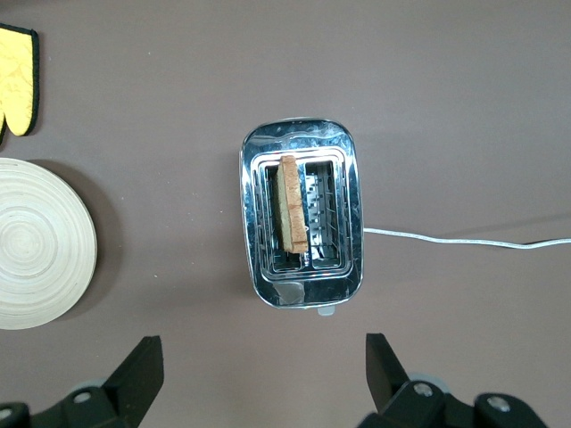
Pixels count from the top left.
Estimate the distance from the camera to the point at [177, 259]. Round it. Tell me briefly.
Approximately 64 centimeters.
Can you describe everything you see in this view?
A shiny metal toaster sits near the middle, with a slice of bread sticking out of one slot and a white cord running off to the right. On the left are a round cream-coloured disc with a ringed pattern and part of a yellow item with dark edging, which looks like an oven mitt. Two black gripper fingers reach in from the bottom of the view.
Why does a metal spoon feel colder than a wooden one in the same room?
Metal conducts heat away from your hand faster than wood does, so it feels colder even at the same temperature.
Which is nearer in depth, the toast at [293, 203] or the toaster at [303, 290]? Tell me briefly.
the toast
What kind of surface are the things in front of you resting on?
A plain, smooth greyish-brown surface
Which of these two is further from the camera: the point at [290, 288], the point at [225, 382]? Tell me briefly.
That's the point at [225, 382].
If I'm looking through this camera, how far away is the point at [79, 307]? Round it. Tell me briefly.
That's 65 centimeters.
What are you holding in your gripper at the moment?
Nothing; the gripper is open and empty
